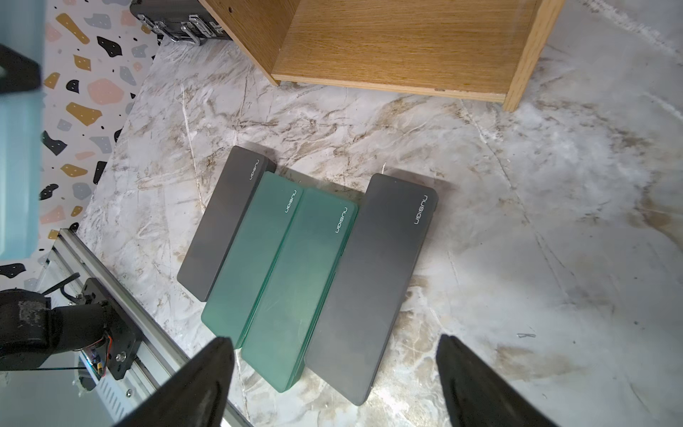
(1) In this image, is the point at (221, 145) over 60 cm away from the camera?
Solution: No.
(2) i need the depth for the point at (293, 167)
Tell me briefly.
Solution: Around 32.9 cm.
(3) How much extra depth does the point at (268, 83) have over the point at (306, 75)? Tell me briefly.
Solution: by 5.9 cm
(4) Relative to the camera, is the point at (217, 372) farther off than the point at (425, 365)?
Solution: No.
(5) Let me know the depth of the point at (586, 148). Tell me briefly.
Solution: 20.6 cm, roughly.
